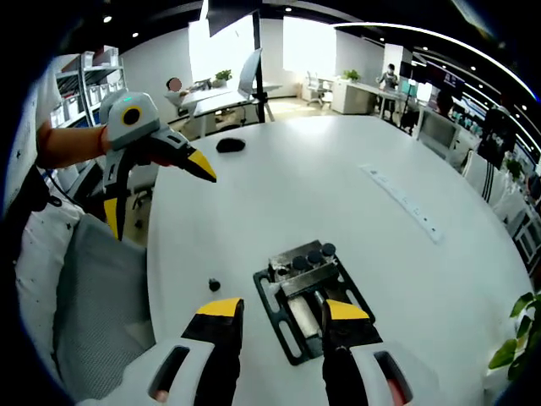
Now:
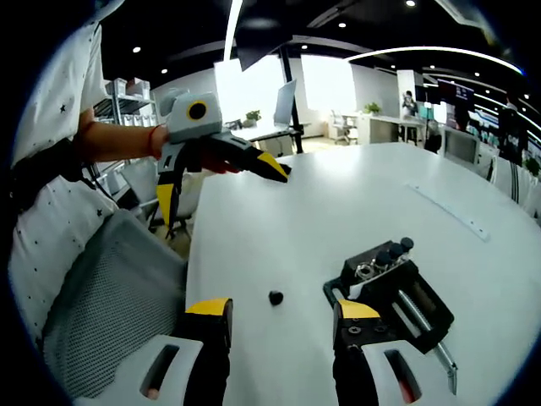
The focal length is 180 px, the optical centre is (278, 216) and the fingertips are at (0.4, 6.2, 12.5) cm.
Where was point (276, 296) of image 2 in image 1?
[214, 284]
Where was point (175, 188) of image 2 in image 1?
[119, 200]
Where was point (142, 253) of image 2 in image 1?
[109, 250]
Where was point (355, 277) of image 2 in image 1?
[275, 276]
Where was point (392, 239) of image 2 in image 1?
[319, 239]
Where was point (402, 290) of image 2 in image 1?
[319, 291]
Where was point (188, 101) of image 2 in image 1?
[121, 108]
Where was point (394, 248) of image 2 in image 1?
[313, 254]
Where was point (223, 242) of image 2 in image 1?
[174, 229]
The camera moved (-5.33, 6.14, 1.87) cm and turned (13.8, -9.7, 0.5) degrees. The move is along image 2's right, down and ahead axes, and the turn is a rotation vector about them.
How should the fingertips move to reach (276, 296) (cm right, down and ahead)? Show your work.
In image 1: (214, 284)
Lens distortion: too large to triangulate
Estimated depth ≈ 20.8 cm
Right of the camera ≈ -0.3 cm
Down from the camera ≈ 9.9 cm
From the fingertips = (right, down, depth) - fingertips = (-0.3, 9.9, 20.8) - (0.4, 6.2, 12.5) = (-0.7, 3.7, 8.3) cm
Between the fingers? no
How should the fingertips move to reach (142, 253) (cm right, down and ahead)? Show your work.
In image 1: (109, 250)
Lens distortion: too large to triangulate
Estimated depth ≈ 22.5 cm
Right of the camera ≈ -22.1 cm
Down from the camera ≈ 5.9 cm
From the fingertips = (right, down, depth) - fingertips = (-22.1, 5.9, 22.5) - (0.4, 6.2, 12.5) = (-22.5, -0.3, 10.0) cm
Between the fingers? no
